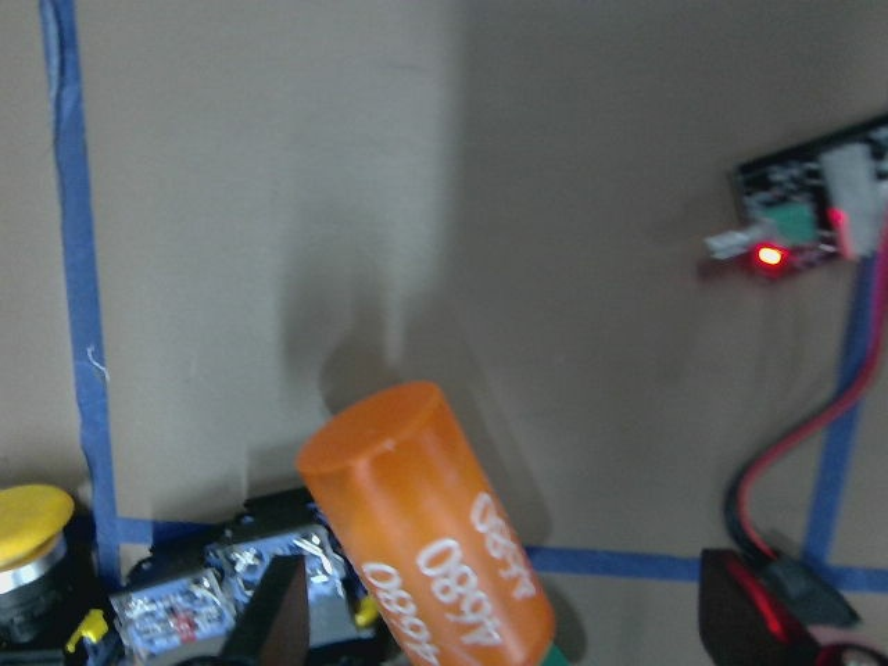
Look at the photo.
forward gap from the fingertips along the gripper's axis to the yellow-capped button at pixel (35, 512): 4 cm
